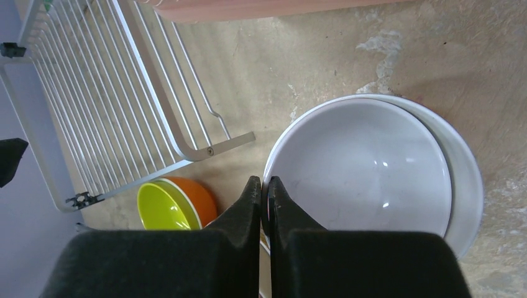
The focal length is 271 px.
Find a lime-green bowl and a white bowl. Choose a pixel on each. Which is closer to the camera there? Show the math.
Lime-green bowl: pixel (158, 208), depth: about 37.4 cm
White bowl: pixel (367, 168), depth: about 15.7 cm
Compare the depths: 15.7 < 37.4
Closer to the camera: white bowl
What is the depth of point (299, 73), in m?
0.25
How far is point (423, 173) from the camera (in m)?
0.14
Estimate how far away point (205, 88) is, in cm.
32.5
